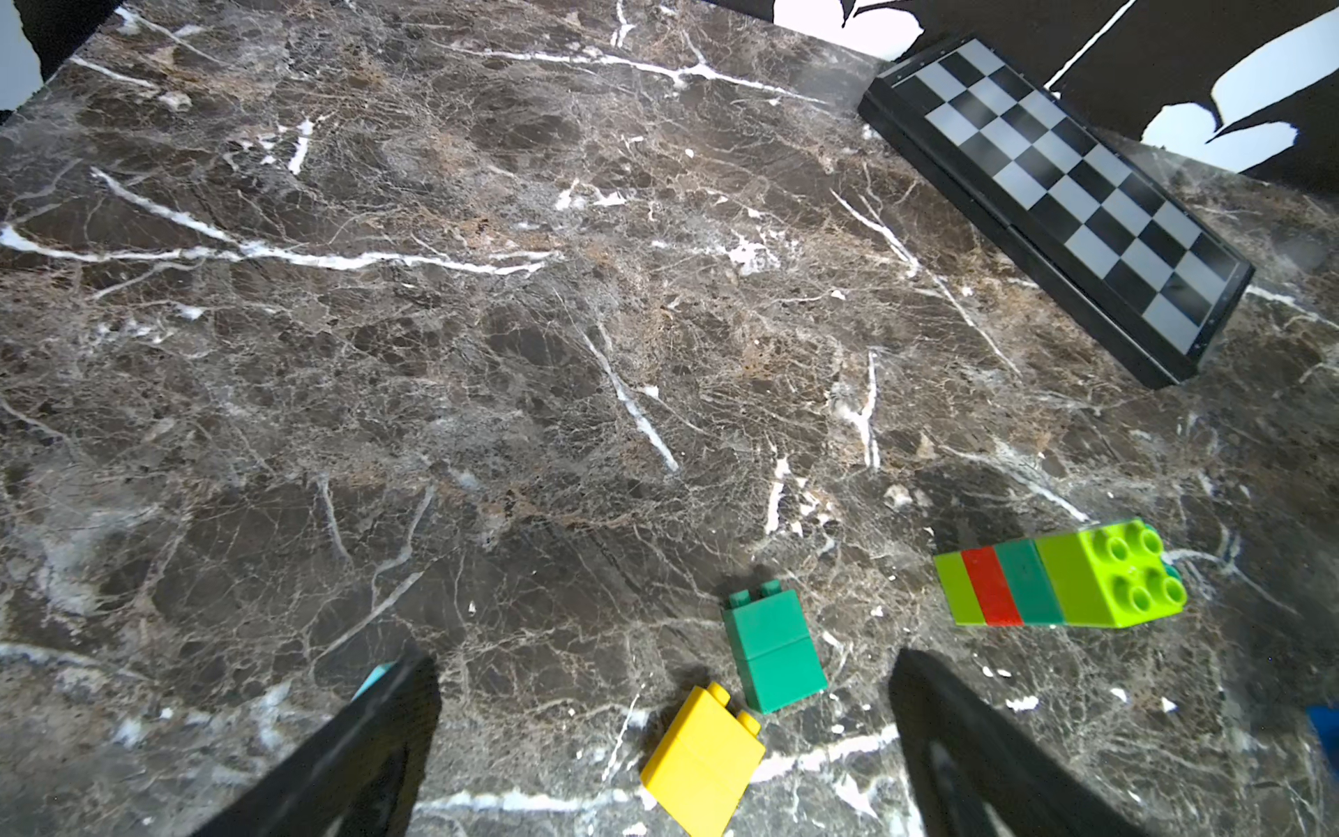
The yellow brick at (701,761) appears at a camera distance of 179 mm.
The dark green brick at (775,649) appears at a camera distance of 199 mm.
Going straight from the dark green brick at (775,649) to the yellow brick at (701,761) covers 49 mm.
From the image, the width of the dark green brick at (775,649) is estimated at 34 mm.
